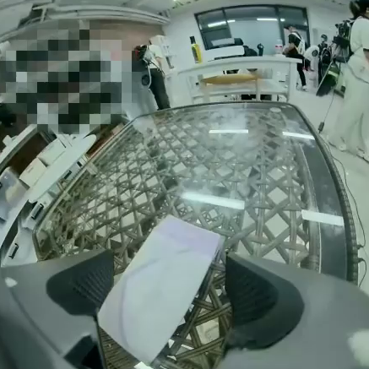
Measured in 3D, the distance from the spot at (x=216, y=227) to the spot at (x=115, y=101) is 204.5cm.
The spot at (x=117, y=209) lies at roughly 20.6cm from the camera.
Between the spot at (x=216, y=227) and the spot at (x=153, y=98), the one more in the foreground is the spot at (x=216, y=227).
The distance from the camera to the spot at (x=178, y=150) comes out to 27.5cm.
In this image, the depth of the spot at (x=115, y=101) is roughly 145.8cm.
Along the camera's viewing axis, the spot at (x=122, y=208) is 20.5cm out.
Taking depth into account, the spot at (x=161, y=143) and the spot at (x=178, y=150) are 6.8cm apart.
